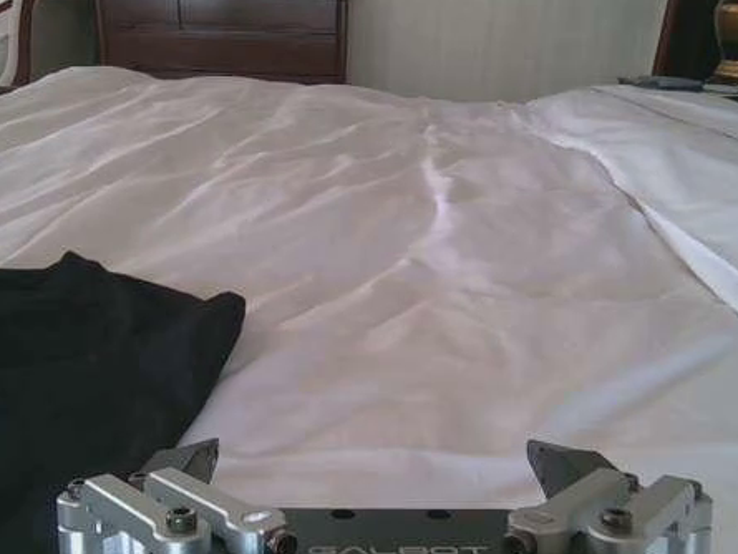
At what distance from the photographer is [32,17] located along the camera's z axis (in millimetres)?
2696

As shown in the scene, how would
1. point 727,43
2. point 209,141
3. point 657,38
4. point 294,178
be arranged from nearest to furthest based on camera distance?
point 294,178 → point 209,141 → point 727,43 → point 657,38

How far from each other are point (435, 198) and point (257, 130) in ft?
1.381

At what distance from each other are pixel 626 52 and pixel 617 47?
51 mm

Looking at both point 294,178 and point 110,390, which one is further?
point 294,178

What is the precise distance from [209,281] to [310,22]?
2.653 m

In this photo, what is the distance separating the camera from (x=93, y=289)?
474 mm

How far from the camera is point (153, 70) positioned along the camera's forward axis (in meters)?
2.999

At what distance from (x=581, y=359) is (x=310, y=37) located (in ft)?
9.132

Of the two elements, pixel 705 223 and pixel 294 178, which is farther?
pixel 294 178

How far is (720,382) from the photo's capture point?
0.416m

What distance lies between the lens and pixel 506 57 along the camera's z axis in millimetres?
3409

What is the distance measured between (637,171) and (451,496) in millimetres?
616

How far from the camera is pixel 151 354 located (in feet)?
1.325

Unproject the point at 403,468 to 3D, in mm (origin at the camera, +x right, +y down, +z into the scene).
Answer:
(18, 101, 340)

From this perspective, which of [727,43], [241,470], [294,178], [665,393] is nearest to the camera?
[241,470]

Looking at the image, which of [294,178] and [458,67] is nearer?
[294,178]

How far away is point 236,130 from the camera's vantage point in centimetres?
105.4

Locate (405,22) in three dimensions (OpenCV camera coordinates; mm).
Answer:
(183, -1293, 3362)

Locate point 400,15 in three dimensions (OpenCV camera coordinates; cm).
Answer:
(15.8, -132.3, 335.2)

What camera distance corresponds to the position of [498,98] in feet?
11.448

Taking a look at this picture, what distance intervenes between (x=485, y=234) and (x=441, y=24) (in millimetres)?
2991

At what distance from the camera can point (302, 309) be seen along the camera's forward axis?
1.648 ft
